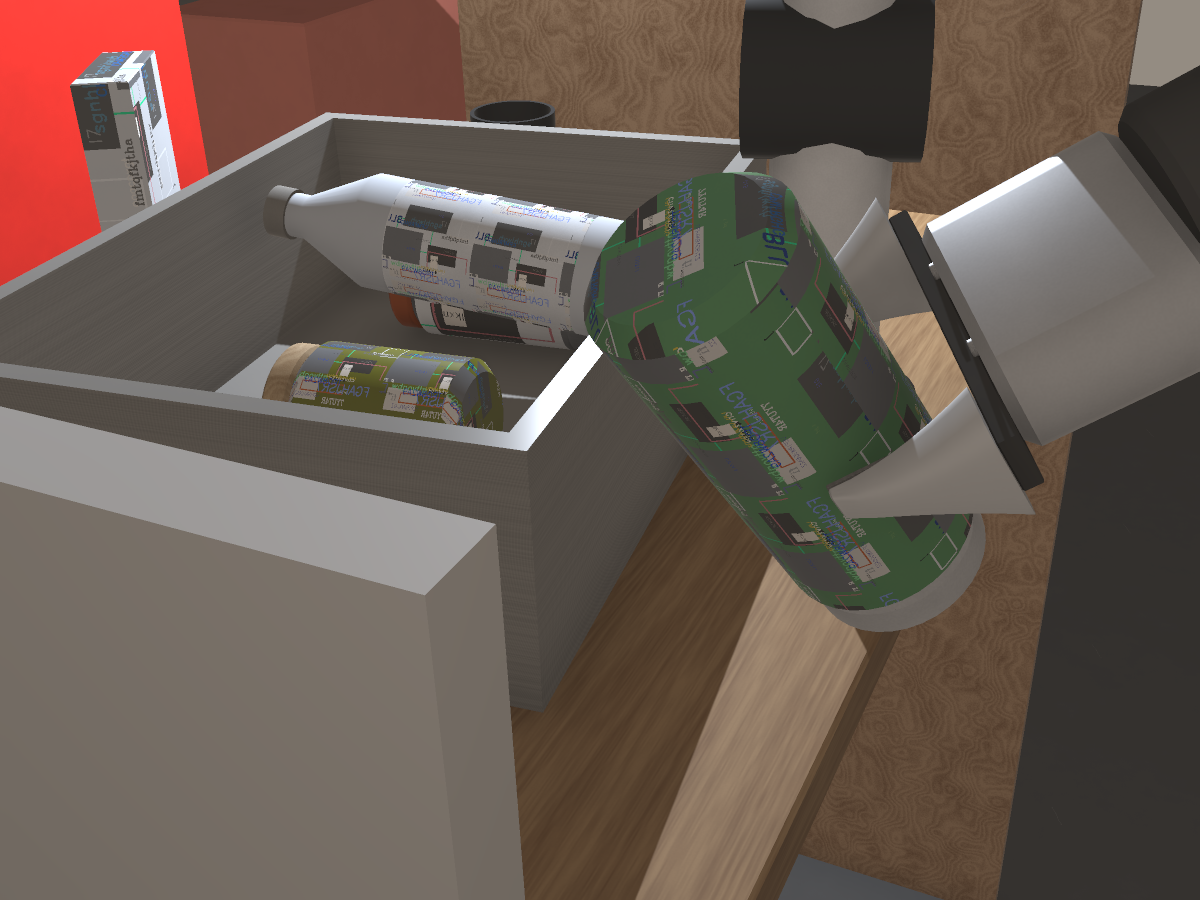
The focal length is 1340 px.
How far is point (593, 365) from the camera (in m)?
0.540
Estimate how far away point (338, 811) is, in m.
0.216
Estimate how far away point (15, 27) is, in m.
1.116
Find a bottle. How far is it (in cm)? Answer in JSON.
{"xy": [451, 245], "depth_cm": 73.7}
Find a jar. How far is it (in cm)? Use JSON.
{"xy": [776, 389], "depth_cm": 33.6}
